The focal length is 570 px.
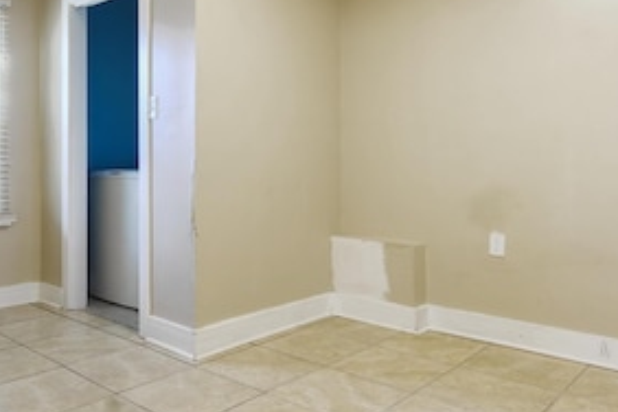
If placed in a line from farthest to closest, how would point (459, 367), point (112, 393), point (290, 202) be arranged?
point (290, 202) > point (459, 367) > point (112, 393)

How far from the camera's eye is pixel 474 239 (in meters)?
3.52

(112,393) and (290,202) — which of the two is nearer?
(112,393)

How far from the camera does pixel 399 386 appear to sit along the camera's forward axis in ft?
8.98

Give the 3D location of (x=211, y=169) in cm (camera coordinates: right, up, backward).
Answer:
(-55, 20, -310)

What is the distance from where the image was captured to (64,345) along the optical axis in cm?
310

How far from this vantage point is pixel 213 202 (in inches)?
123

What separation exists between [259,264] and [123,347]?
2.99ft

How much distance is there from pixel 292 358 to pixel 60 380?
1181mm

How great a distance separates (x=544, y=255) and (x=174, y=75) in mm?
2249

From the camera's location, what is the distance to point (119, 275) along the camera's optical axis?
3988 mm

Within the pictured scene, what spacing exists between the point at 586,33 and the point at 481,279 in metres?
1.43

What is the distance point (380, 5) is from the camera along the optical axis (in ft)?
12.6

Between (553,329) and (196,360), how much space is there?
1.91m

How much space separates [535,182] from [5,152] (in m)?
3.44

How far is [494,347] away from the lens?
339 cm

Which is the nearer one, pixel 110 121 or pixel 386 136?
pixel 386 136

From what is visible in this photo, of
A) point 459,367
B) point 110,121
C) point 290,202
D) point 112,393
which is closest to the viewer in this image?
point 112,393

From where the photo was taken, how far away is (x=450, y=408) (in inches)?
99.2

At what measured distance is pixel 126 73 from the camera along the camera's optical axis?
466cm

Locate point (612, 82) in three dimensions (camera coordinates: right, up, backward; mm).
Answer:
(1489, 626, -3068)

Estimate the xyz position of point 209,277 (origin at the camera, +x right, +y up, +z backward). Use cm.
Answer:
(-56, -39, -310)
